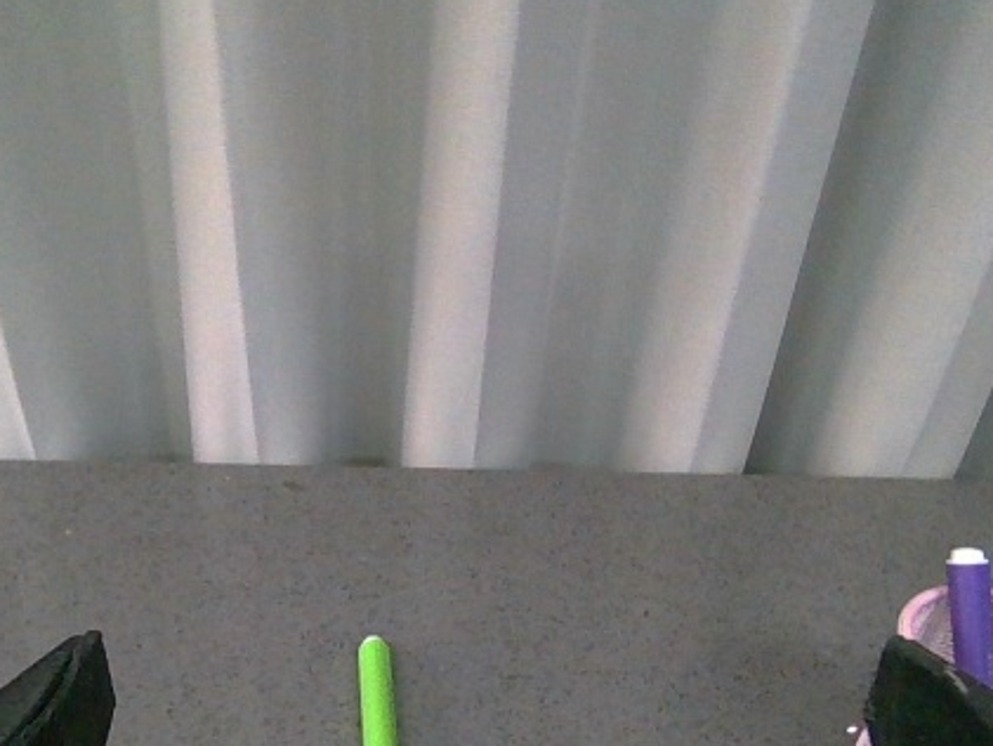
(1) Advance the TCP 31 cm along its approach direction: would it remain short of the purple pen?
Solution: no
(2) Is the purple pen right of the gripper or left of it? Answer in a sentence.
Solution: The answer is right.
